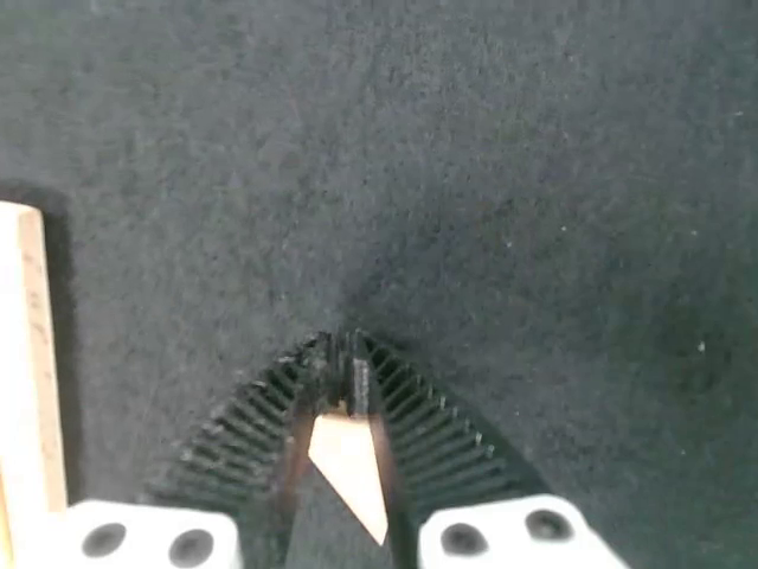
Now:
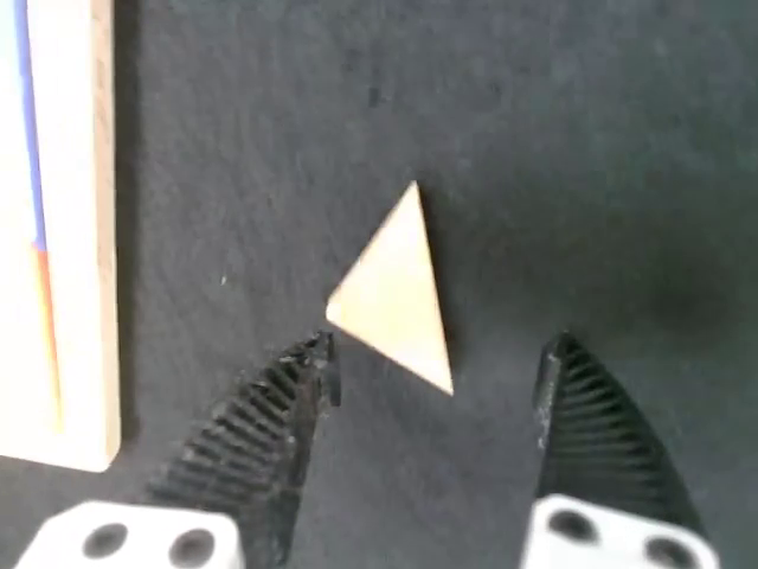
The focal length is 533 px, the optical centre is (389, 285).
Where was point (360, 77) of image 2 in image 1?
[258, 279]
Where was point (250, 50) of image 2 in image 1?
[162, 267]
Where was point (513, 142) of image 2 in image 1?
[397, 318]
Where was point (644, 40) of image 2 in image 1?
[492, 230]
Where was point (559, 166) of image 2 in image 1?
[441, 334]
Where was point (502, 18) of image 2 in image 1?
[370, 224]
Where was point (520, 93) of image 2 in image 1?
[396, 279]
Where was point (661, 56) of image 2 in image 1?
[509, 240]
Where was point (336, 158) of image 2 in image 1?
[246, 344]
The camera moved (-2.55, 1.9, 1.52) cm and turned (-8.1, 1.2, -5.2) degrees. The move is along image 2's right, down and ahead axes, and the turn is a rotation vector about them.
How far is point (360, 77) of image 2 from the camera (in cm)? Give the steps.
Same point in image 1: (258, 279)
Lens distortion: small
With the camera's turn undone = (258, 279) rotated by (8.1, -1.2, 5.2) degrees = (249, 190)
Shift in y = 190 − 77 = 113 px
Pixels from centre = 190 − 285 = -95 px
Depth = (focal length × move down − pixels from centre × move ahead) ÷ shift = (533 × 1.9 − (-95) × 1.52) ÷ 113 = (1012.7 − (-144.4)) ÷ 113 = 1157.1 ÷ 113 = 10.2 cm
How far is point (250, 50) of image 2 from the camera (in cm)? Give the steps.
Same point in image 1: (162, 267)
Lens distortion: small
With the camera's turn undone = (162, 267) rotated by (8.1, -1.2, 5.2) degrees = (151, 168)
Shift in y = 168 − 50 = 118 px
Pixels from centre = 168 − 285 = -117 px
Depth = (focal length × move down − pixels from centre × move ahead) ÷ shift = (533 × 1.9 − (-117) × 1.52) ÷ 118 = (1012.7 − (-177.84)) ÷ 118 = 1190.54 ÷ 118 = 10.1 cm
